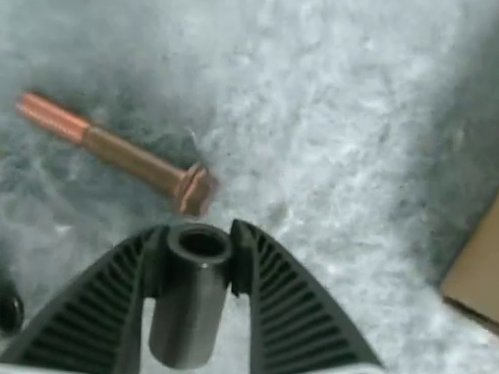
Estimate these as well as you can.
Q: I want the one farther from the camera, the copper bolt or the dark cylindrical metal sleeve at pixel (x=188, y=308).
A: the copper bolt
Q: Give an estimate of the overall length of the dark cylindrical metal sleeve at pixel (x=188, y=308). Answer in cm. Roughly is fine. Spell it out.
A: four centimetres
